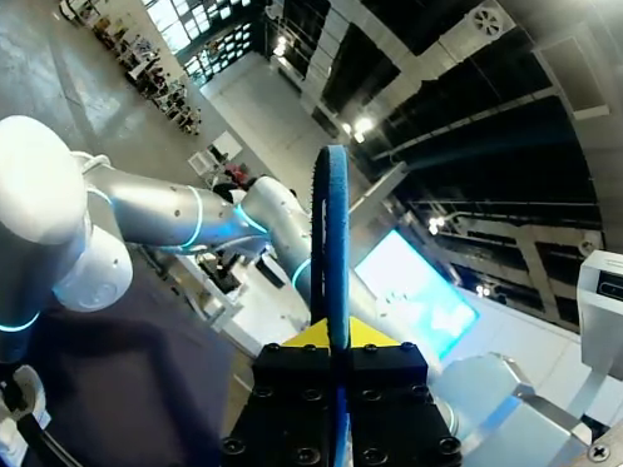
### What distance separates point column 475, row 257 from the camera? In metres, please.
6.116 m.

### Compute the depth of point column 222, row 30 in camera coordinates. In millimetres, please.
6098 mm.

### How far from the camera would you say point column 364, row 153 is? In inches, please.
301.1 in.

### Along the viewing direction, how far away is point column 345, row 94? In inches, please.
248.9 in.

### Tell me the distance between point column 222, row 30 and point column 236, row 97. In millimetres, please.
2346 mm.

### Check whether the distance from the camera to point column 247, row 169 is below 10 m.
Yes.

